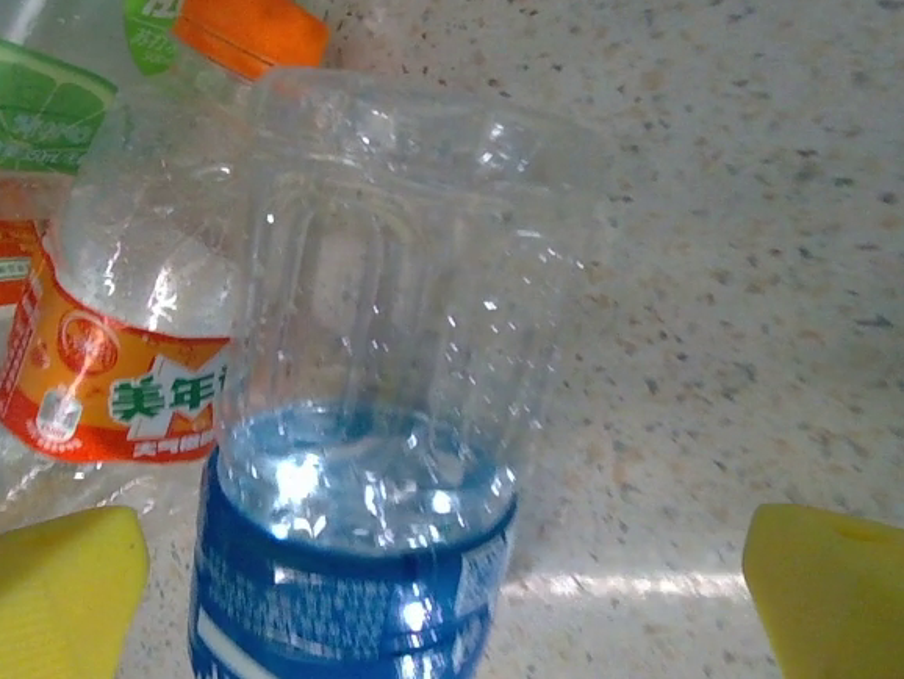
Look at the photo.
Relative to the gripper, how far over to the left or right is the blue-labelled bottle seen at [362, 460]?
Left by 14mm.
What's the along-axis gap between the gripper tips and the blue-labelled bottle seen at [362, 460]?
16mm.
